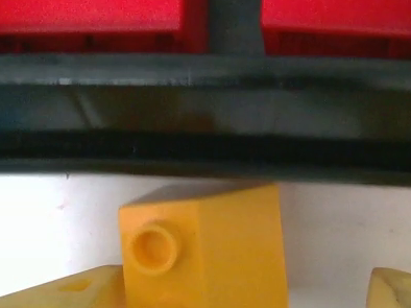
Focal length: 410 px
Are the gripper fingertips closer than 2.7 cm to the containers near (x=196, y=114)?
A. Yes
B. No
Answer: B
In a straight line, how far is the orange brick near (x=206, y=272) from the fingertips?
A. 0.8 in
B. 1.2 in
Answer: A
